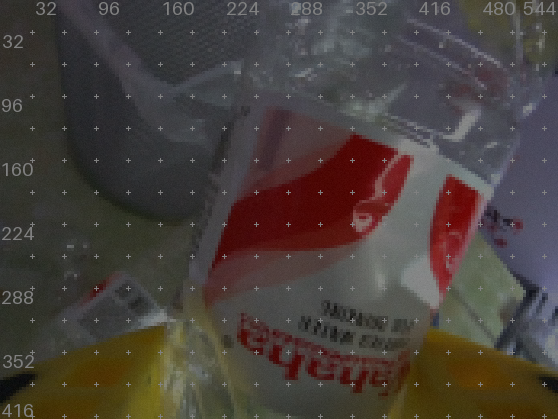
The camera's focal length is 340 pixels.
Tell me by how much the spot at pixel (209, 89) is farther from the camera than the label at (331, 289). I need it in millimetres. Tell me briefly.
My estimate is 132 millimetres.
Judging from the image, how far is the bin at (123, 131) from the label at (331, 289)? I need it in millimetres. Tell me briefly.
~245 millimetres
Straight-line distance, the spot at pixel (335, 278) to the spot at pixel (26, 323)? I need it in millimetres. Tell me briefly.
Roughly 297 millimetres.
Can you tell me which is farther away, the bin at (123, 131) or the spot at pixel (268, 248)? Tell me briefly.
The more distant is the bin at (123, 131).
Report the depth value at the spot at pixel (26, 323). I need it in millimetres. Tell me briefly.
Roughly 259 millimetres.
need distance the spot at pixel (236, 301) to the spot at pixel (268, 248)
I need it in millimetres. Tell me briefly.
About 12 millimetres, straight-line.
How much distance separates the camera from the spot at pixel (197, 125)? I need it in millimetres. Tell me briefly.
Estimated at 214 millimetres.
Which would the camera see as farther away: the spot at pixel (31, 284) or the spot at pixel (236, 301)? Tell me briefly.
The spot at pixel (31, 284) lies farther out.
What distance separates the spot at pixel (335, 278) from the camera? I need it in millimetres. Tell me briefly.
That's 56 millimetres.
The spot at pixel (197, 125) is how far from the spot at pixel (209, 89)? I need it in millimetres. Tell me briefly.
Roughly 32 millimetres.
